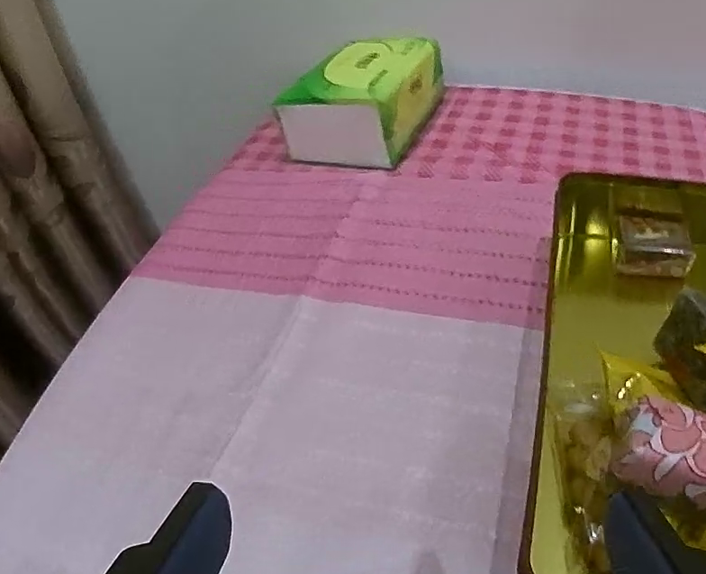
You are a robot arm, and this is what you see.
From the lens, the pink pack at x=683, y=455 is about 0.149 m away.
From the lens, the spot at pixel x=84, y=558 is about 0.232 m away.
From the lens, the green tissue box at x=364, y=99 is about 0.386 m away.
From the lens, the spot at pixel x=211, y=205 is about 0.434 m away.
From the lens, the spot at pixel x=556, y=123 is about 0.431 m away.
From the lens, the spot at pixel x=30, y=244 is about 0.699 m away.
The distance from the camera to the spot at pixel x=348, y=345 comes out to 0.300 m.
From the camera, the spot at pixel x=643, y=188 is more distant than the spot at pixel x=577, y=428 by 0.068 m.
